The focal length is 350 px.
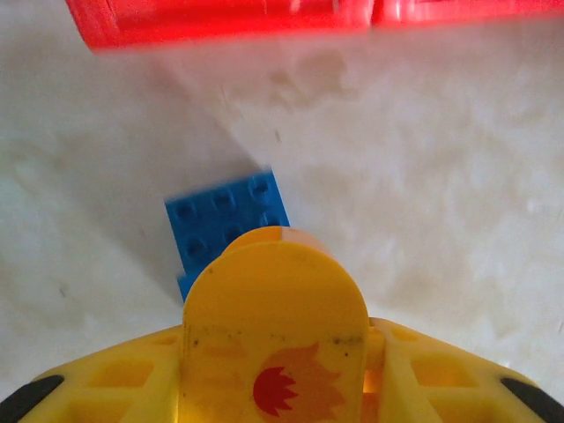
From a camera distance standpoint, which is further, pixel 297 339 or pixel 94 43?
pixel 94 43

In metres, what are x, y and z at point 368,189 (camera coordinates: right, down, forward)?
(0.045, -0.012, 0.170)

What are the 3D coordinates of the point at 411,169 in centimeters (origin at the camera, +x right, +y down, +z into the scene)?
(6.7, -2.2, 17.2)

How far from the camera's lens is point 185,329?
7.0 centimetres

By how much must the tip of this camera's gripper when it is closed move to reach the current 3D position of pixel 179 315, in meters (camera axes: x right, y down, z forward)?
(-0.045, 0.012, 0.066)

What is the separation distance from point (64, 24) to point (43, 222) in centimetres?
9.8

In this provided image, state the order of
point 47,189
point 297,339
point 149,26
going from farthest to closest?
1. point 47,189
2. point 149,26
3. point 297,339

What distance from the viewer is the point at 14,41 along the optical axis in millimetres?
167

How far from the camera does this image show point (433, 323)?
0.17 metres

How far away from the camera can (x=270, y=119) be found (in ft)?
0.56

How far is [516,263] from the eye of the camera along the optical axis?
6.72 inches

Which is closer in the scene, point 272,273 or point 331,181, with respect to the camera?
point 272,273

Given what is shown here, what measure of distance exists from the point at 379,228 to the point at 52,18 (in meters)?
0.19

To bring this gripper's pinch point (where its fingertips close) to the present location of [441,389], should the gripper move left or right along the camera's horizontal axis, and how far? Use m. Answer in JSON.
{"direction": "right", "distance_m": 0.028}

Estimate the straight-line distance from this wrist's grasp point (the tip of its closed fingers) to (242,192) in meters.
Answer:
0.07

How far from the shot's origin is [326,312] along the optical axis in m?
0.07

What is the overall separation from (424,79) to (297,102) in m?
0.07

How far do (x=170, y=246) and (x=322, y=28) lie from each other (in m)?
0.12

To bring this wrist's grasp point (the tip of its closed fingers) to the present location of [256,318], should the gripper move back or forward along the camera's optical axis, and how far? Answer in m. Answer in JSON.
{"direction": "back", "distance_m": 0.024}

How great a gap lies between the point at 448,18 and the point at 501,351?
6.14 inches

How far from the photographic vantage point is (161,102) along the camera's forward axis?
0.17 metres

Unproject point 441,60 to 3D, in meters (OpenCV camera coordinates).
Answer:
(0.086, -0.080, 0.179)

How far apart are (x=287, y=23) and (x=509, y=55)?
12.4 centimetres

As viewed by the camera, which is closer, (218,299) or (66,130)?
(218,299)

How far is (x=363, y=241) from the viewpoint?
16.8 cm

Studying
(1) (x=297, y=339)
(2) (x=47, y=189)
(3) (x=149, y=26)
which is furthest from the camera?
(2) (x=47, y=189)

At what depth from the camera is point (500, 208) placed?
173mm
